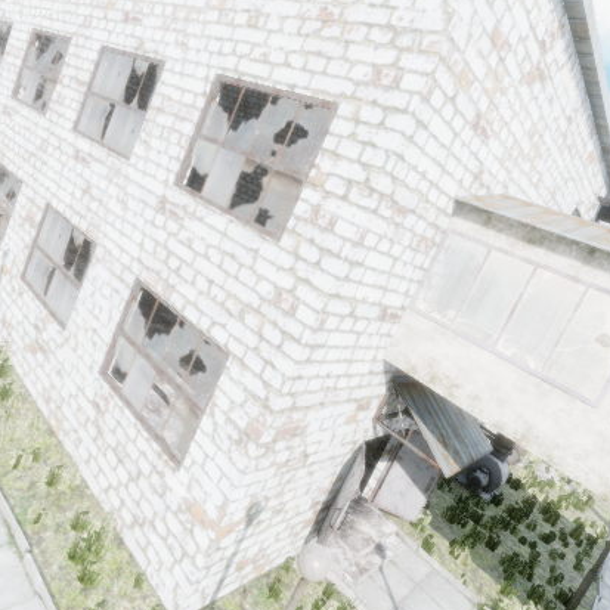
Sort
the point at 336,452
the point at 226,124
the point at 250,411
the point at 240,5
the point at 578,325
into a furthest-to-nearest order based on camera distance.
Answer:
the point at 226,124, the point at 578,325, the point at 336,452, the point at 240,5, the point at 250,411

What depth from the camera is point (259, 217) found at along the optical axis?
19.5 meters

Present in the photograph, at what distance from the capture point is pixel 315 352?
677 cm

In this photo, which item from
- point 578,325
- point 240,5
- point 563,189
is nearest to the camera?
point 240,5

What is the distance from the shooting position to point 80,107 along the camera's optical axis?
1067cm

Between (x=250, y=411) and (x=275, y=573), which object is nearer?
(x=250, y=411)

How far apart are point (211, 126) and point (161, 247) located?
15.3 meters

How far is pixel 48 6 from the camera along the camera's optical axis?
12244 mm

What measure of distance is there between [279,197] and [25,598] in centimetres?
1517

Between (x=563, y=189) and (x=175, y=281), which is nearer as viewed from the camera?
(x=175, y=281)

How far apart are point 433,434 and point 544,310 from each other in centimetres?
1037

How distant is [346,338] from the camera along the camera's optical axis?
7.28 meters

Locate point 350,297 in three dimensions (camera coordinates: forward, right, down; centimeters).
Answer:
(680, 63, -13)

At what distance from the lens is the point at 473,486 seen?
636 inches

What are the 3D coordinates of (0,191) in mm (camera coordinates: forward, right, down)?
(18888, -12982, -4843)

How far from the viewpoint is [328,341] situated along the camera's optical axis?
6.91m

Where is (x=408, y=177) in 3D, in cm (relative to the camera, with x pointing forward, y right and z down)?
(645, 139, -175)

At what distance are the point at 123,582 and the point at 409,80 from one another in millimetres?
8219

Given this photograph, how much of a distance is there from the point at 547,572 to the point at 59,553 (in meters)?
12.6

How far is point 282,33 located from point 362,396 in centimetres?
629

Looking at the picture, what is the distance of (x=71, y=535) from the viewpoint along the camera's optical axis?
7.85 meters

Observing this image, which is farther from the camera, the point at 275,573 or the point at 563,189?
the point at 563,189

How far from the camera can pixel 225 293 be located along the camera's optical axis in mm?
7363
